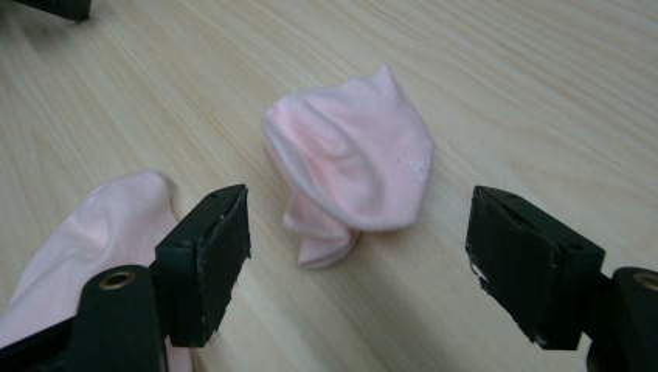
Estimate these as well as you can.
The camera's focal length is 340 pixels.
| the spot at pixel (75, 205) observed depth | 7 in. |
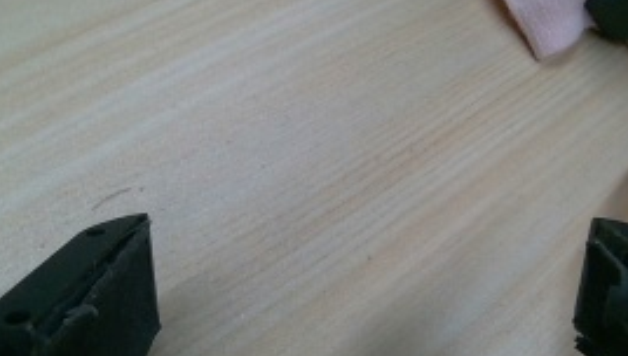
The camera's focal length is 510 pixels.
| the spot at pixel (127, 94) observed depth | 5 in. |
